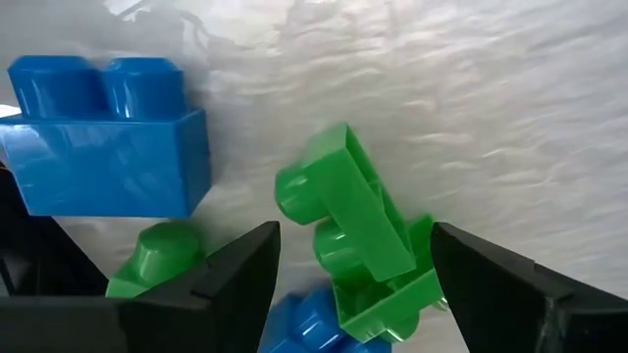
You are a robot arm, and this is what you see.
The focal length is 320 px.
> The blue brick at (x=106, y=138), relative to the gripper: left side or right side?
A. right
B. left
B. left
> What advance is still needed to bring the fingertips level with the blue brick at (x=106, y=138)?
0.6 cm
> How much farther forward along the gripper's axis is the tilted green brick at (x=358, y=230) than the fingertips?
0.7 cm
